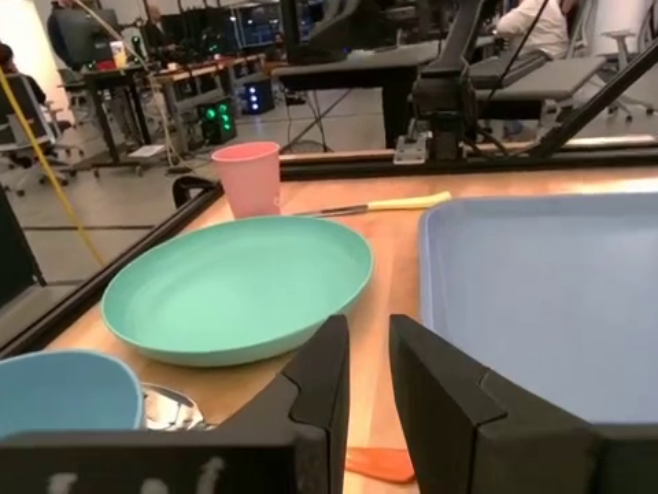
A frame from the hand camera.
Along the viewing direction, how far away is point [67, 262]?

About 122.6 inches.

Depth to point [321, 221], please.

Somewhere near 19.9 inches.

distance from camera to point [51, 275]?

The depth is 117.1 inches.

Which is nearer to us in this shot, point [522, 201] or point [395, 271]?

Should be point [395, 271].

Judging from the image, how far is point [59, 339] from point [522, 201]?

My estimate is 21.3 inches.

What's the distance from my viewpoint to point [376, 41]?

I'd say 20.3 inches.

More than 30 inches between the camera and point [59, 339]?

Nope.

